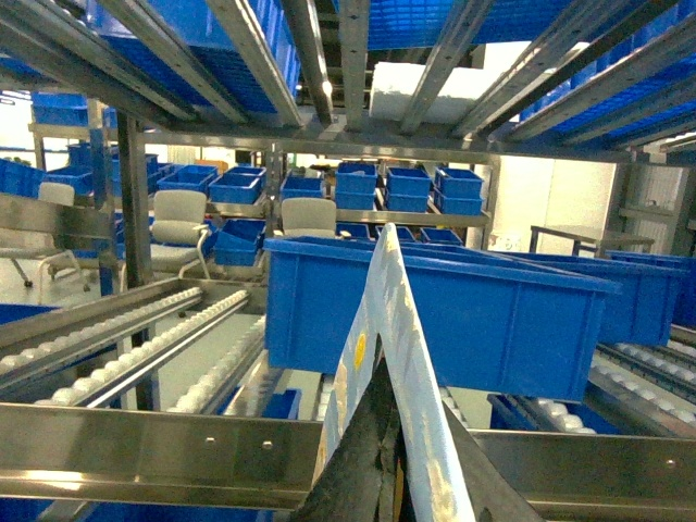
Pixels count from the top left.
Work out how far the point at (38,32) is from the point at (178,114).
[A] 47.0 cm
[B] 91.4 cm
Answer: A
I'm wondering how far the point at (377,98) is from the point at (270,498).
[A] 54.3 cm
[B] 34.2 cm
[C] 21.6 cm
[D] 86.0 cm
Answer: D
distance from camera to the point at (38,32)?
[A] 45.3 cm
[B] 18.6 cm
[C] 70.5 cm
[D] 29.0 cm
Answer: C
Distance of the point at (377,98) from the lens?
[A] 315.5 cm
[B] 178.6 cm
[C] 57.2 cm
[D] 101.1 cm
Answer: D
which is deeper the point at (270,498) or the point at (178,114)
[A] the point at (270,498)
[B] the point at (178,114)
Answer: B
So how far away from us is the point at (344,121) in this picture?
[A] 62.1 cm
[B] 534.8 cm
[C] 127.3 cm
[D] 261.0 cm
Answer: C
